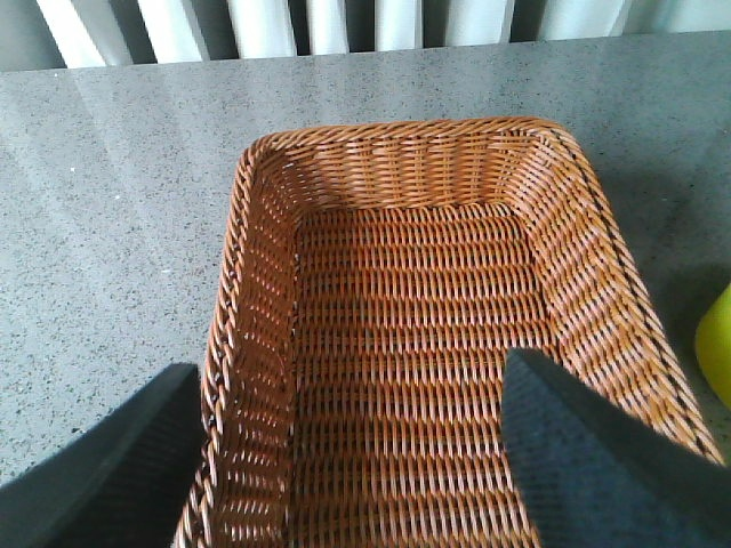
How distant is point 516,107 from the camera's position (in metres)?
0.546

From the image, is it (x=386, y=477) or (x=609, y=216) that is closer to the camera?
(x=386, y=477)

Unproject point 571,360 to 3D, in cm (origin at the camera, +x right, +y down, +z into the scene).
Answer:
(12.7, 6.9, 34.8)

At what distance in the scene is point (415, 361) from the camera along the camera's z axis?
14.07 inches

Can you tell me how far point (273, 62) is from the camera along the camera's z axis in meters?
0.602

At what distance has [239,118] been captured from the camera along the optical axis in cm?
54.3

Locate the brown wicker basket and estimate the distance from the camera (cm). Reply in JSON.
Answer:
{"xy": [257, 184], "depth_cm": 40.1}

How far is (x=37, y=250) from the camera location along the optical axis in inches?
17.38

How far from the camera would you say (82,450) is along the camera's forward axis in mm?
79

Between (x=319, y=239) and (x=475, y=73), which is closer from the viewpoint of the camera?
(x=319, y=239)

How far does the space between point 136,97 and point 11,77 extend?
0.492 ft

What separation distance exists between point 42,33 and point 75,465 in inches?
25.88

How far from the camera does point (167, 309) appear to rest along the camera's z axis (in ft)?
1.313

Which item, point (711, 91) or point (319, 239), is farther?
point (711, 91)

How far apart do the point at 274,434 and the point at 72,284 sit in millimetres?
210

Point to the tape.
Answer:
[719,360]

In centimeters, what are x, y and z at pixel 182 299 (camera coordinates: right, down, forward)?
(-13.3, 3.7, 40.6)

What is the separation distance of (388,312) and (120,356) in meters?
0.183

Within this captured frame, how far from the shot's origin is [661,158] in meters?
0.491
